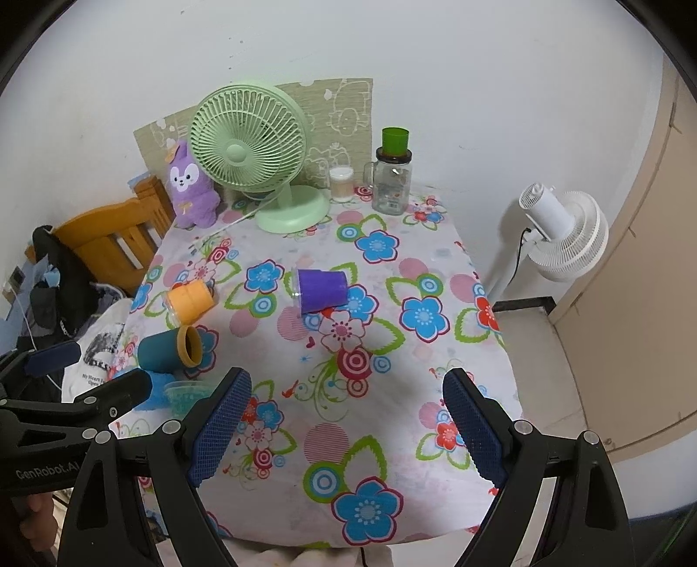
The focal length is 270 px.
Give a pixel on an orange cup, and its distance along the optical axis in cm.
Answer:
(190,301), 38.9 cm

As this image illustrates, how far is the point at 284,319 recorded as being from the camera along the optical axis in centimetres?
41.9

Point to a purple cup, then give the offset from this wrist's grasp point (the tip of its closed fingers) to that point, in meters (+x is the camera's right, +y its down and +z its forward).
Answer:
(321, 290), offset (-0.037, -0.048, 0.256)

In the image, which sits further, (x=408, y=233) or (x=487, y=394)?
(x=408, y=233)

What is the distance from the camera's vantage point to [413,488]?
26.4cm

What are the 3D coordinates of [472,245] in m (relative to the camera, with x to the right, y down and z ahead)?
(0.438, -0.184, 0.845)

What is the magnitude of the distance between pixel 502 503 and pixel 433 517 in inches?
11.88

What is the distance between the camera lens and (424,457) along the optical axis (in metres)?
0.288

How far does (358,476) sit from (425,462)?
0.087m

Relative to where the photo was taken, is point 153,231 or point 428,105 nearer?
point 428,105

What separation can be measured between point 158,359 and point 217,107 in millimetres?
394

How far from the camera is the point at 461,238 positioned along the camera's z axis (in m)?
0.819

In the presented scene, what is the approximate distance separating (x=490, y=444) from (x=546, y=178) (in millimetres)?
908

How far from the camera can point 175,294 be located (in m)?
0.377

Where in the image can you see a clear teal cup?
(183, 395)

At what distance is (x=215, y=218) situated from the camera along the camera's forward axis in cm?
59.2

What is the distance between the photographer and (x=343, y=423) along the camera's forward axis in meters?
0.323

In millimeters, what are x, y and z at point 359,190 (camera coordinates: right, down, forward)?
(33, -272, 638)

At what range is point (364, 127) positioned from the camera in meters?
0.528
